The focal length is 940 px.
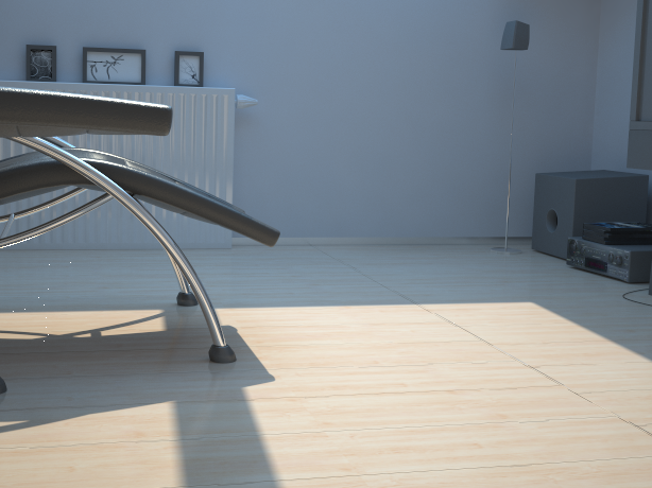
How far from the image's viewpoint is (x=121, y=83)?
450 cm

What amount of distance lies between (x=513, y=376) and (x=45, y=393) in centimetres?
121

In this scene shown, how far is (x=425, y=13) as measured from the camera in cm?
492

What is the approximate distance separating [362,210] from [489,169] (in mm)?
746

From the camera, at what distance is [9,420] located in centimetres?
204

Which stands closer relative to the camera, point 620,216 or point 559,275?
point 559,275

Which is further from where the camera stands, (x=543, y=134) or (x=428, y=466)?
(x=543, y=134)

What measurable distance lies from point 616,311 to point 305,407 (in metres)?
1.69

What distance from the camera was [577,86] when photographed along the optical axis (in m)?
5.22

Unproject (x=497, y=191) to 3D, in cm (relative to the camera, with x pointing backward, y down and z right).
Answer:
(-518, -29, 93)

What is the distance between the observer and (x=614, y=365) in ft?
8.90

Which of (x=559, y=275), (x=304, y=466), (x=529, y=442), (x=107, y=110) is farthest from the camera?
(x=559, y=275)

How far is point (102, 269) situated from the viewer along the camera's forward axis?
13.0ft

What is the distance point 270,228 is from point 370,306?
2.80 feet

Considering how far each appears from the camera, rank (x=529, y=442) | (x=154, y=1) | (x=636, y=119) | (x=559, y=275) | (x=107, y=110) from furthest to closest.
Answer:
1. (x=154, y=1)
2. (x=559, y=275)
3. (x=636, y=119)
4. (x=529, y=442)
5. (x=107, y=110)

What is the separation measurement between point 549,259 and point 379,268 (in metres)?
0.99

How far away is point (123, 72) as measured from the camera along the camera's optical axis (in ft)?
14.8

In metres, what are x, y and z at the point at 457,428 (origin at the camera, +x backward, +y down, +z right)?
(-2.11, 0.41, 0.29)

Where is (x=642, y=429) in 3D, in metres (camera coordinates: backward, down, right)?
(-2.16, 0.41, 0.71)

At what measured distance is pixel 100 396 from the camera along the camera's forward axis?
7.33 feet

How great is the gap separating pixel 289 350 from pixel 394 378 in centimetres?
38

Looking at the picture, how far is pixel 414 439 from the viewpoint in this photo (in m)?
2.03

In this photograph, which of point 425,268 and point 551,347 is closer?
point 551,347
